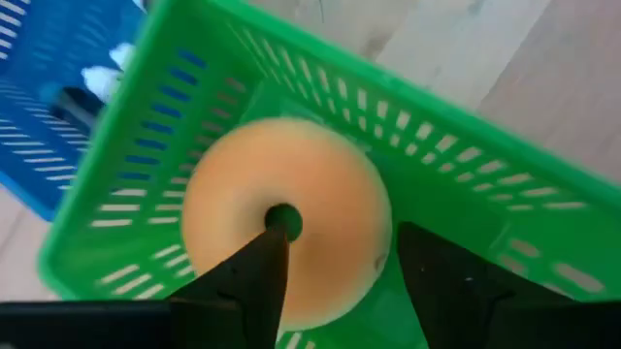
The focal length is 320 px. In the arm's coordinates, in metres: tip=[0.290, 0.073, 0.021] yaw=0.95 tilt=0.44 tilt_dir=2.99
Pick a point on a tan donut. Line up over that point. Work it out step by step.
Tan donut: pixel (310, 175)
Going straight down, the gripper lands at: (342, 232)
Offset right in the image ~ -0.009 m
Offset up in the image ~ 0.019 m
Image right, in the arm's axes = (cos(yaw), sin(yaw)) = (cos(0.95), sin(0.95)) = (0.582, 0.813)
Image up, in the arm's axes = (-sin(yaw), cos(yaw)) = (-0.813, 0.582)
Move = offset right * image right + offset up * image up = -0.009 * (0.582, 0.813) + 0.019 * (-0.813, 0.582) = (-0.021, 0.004) m
Goal = tip + move = (0.290, 0.073) + (-0.021, 0.004) = (0.269, 0.077) m
Distance to move = sqrt((-0.021)**2 + 0.004**2) = 0.021 m
Lined up to begin with (within 0.02 m)? 0.021 >= 0.02, so no
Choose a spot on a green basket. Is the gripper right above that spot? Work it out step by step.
Green basket: pixel (466, 165)
Going straight down, the gripper lands at: (342, 232)
Offset right in the image ~ 0.042 m
Offset up in the image ~ 0.022 m
Image right, in the arm's axes = (cos(yaw), sin(yaw)) = (cos(0.95), sin(0.95)) = (0.582, 0.813)
Image up, in the arm's axes = (-sin(yaw), cos(yaw)) = (-0.813, 0.582)
Move = offset right * image right + offset up * image up = 0.042 * (0.582, 0.813) + 0.022 * (-0.813, 0.582) = (0.007, 0.047) m
Goal = tip + move = (0.290, 0.073) + (0.007, 0.047) = (0.297, 0.120) m
Distance to move = sqrt(0.007**2 + 0.047**2) = 0.048 m
Lined up (within 0.02 m)? 0.048 >= 0.02, so no
